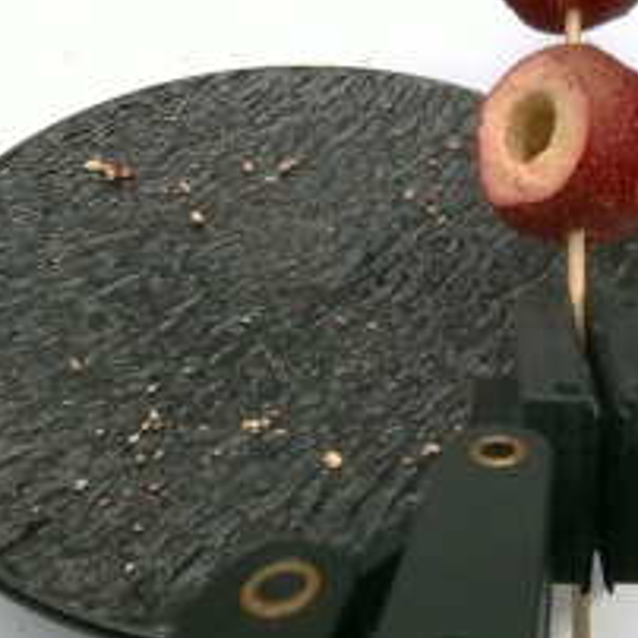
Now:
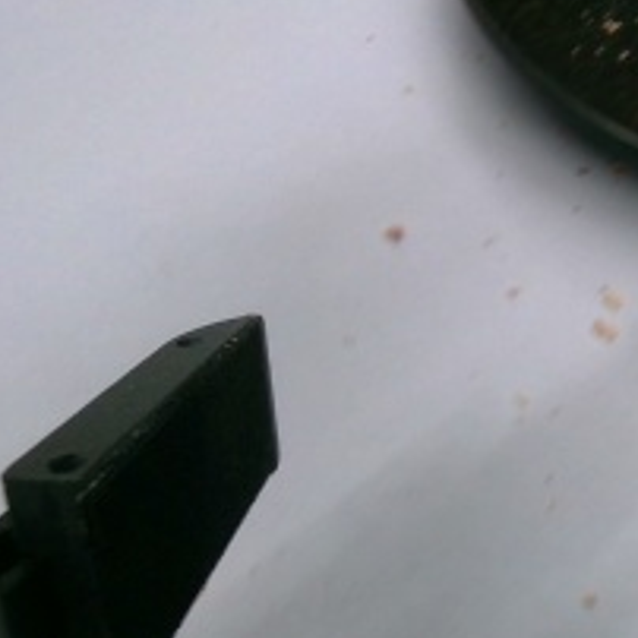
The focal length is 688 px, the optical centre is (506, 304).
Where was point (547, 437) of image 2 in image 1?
out of view
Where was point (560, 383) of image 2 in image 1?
out of view
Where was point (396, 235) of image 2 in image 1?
out of view
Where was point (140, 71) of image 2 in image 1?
out of view
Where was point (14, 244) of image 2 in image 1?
out of view
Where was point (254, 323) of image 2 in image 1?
on the gripper
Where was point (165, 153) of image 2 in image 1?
out of view
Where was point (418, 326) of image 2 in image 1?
out of view
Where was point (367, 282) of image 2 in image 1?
out of view
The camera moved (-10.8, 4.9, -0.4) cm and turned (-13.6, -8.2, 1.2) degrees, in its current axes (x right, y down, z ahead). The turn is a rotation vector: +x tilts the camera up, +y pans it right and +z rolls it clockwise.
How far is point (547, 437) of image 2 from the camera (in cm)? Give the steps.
Match in image 1: out of view, so can't triangulate
Depth by eye: about 14.0 cm
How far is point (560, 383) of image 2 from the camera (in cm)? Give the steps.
Match in image 1: out of view, so can't triangulate
Depth by eye: about 14.5 cm
